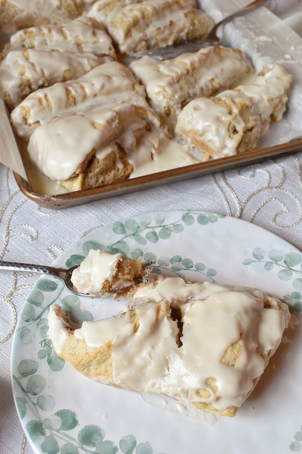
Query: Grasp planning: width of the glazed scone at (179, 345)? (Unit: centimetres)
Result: About 7.2 cm.
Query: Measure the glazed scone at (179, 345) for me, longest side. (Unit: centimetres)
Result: About 13.0 cm.
